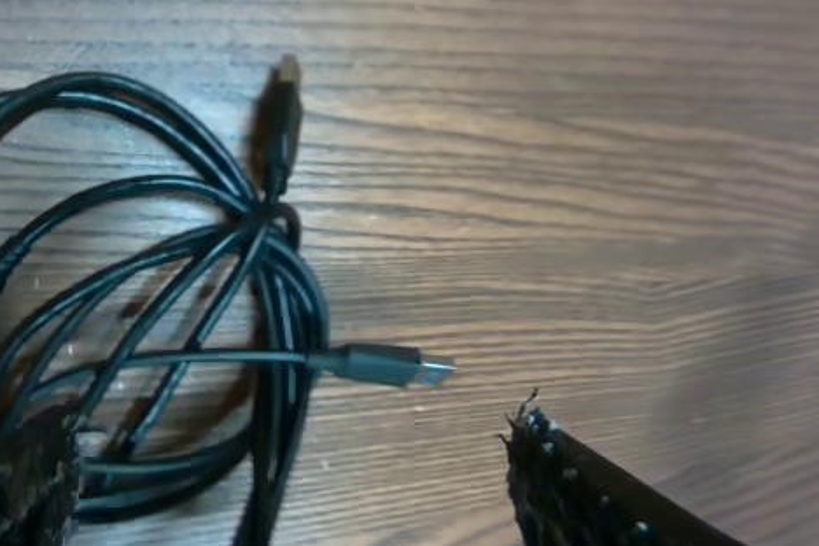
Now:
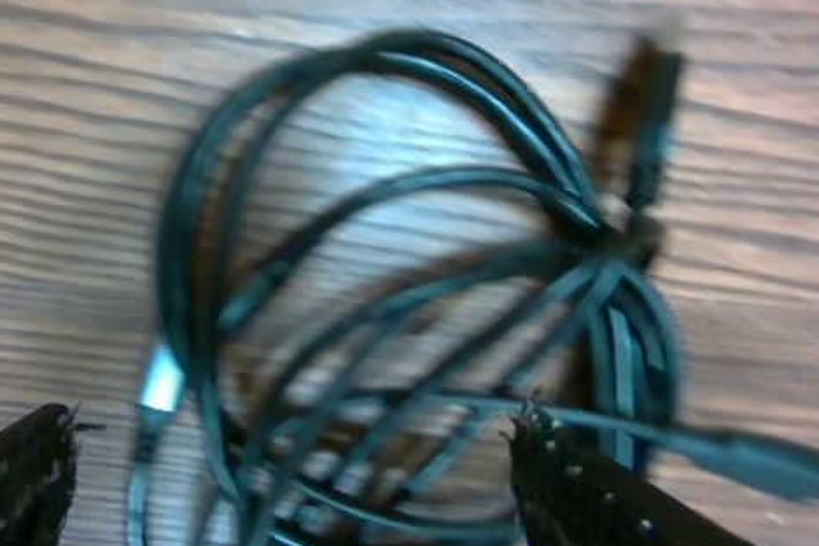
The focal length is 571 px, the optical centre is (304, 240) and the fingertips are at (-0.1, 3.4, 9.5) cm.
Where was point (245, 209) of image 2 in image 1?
out of view
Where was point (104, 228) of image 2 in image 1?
out of view
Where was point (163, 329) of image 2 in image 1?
out of view
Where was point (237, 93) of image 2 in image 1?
out of view
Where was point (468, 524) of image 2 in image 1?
[197, 453]
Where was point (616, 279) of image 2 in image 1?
[265, 247]
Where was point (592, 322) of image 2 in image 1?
[262, 285]
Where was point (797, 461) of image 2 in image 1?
[392, 356]
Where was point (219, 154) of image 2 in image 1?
out of view
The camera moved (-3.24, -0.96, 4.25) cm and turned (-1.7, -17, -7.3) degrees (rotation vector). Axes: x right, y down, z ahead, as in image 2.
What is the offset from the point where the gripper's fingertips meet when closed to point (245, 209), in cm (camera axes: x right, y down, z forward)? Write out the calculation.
Match in image 1: out of view, so can't triangulate
Estimated depth ≈ 14.5 cm
Right of the camera = (x − centre x) × depth / focal length = (245 − 304) × 14.5 / 571 = -1.5 cm
Down from the camera = (y − centre y) × depth / focal length = (209 − 240) × 14.5 / 571 = -0.8 cm
Offset = (right, down, depth) − fingertips = (-1.5, -0.8, 14.5) − (-0.1, 3.4, 9.5) = (-1.4, -4.2, 5.0) cm
If I closed now, would that point be between the fingertips? no
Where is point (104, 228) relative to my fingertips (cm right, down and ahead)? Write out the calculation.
Match in image 1: out of view, so can't triangulate
Estimated depth ≈ 14.4 cm
Right of the camera = (x − centre x) × depth / focal length = (104 − 304) × 14.4 / 571 = -5.0 cm
Down from the camera = (y − centre y) × depth / focal length = (228 − 240) × 14.4 / 571 = -0.3 cm
Offset = (right, down, depth) − fingertips = (-5.0, -0.3, 14.4) − (-0.1, 3.4, 9.5) = (-4.9, -3.7, 4.9) cm
If I closed now, would that point be between the fingertips? no
